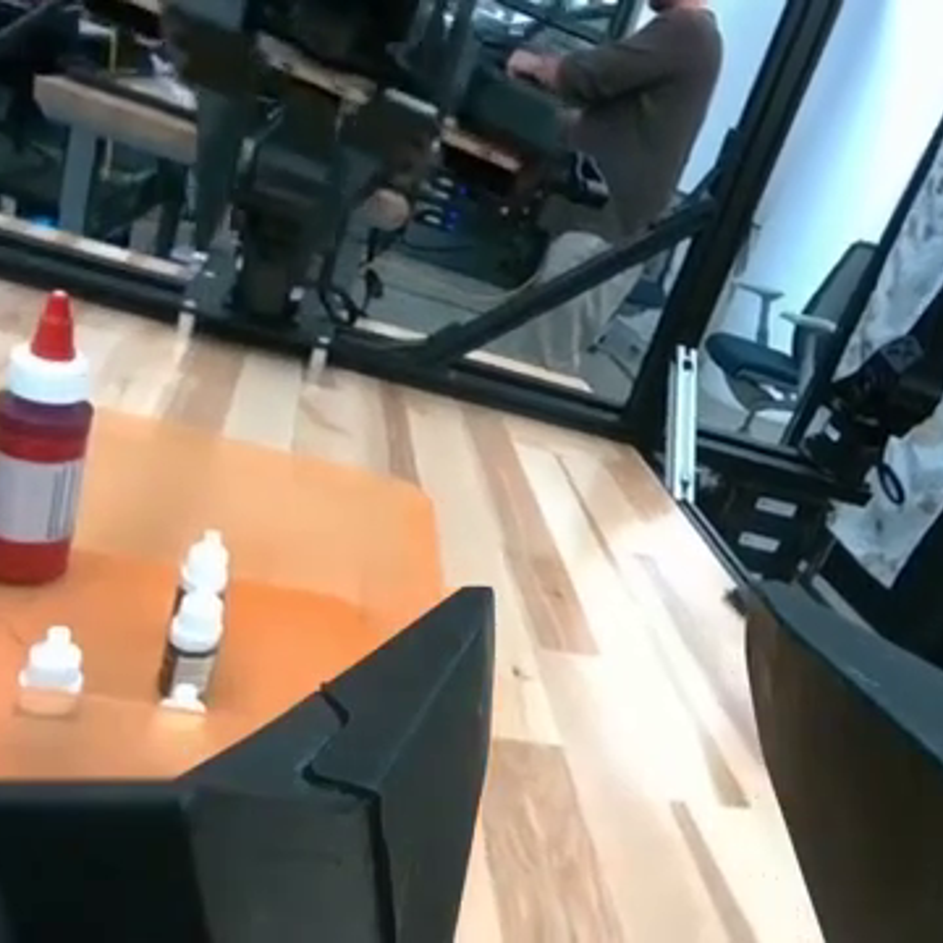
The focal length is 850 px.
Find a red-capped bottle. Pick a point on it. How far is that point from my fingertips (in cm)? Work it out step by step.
Where the fingertips would meet: pixel (629, 628), depth ≈ 11.0 cm
Red-capped bottle: pixel (40, 404), depth ≈ 31.6 cm
Forward = object depth - fingertip depth = 31.6 - 11.0 = 20.6 cm
Right of the fingertips ≈ -20.1 cm
Down from the fingertips ≈ -4.7 cm
Straight-line distance = √(forward² + right² + down²) = √(20.6² + (-20.1)² + (-4.7)²) = 29.2 cm
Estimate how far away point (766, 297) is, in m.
3.940
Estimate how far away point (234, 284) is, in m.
0.718
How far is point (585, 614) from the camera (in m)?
0.502
